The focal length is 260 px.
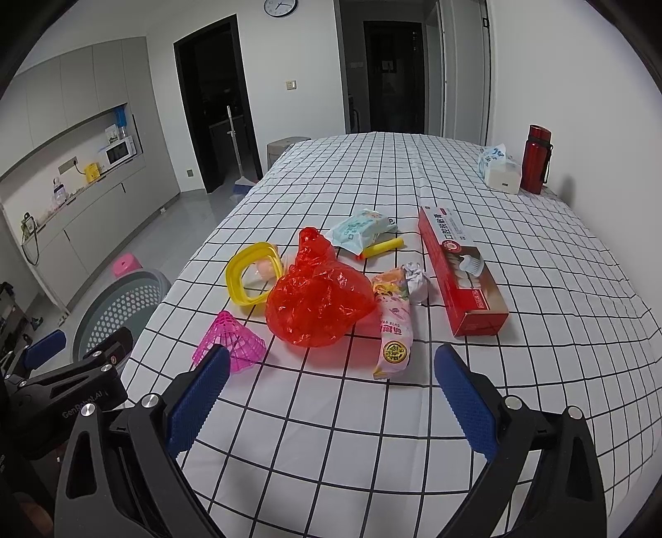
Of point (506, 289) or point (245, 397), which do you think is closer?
point (245, 397)

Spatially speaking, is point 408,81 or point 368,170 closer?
point 368,170

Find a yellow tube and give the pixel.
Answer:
[381, 248]

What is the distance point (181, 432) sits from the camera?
61mm

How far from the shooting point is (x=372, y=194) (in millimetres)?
476

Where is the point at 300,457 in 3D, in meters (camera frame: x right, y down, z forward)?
(-0.025, 0.135, 0.162)

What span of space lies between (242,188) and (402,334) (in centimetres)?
242.2

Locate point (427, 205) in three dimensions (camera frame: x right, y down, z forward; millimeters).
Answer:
(174, -142, 431)

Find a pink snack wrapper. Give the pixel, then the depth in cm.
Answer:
[393, 326], 21.6 cm

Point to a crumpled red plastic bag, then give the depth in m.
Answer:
[318, 304], 0.210 m

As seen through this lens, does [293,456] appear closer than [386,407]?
Yes

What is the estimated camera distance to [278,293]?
0.221m

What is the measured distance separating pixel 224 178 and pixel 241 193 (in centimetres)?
98.9

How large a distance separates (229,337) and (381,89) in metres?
3.712

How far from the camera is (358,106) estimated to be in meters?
2.788

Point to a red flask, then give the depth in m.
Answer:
(536, 159), 0.436 m

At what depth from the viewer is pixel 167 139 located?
2.219 meters

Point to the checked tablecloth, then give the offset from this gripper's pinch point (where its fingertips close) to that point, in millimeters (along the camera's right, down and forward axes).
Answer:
(413,434), offset (62, 82, 38)

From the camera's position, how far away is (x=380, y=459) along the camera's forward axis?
15.6 centimetres

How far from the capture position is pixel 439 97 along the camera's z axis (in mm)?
2298

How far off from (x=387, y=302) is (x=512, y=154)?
107.1 centimetres

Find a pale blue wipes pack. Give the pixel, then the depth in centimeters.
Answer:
(360,225), 33.5 centimeters

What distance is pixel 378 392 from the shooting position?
199 mm
